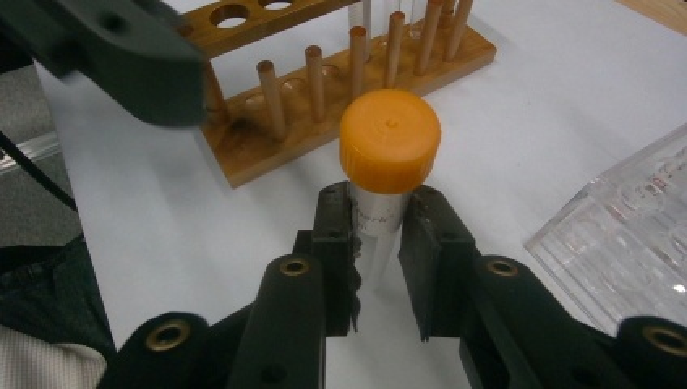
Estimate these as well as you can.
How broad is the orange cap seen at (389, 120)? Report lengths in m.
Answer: Approximately 0.016 m.
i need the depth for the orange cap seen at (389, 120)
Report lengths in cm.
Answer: Approximately 5.7 cm.
